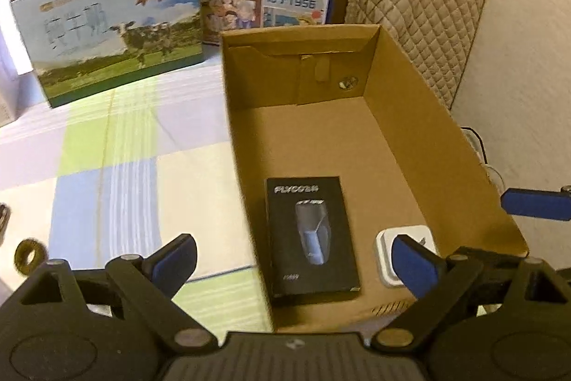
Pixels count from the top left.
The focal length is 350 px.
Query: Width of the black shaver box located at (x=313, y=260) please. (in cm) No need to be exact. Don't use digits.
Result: eight centimetres
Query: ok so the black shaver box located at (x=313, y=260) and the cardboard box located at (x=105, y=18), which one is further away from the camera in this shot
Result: the cardboard box
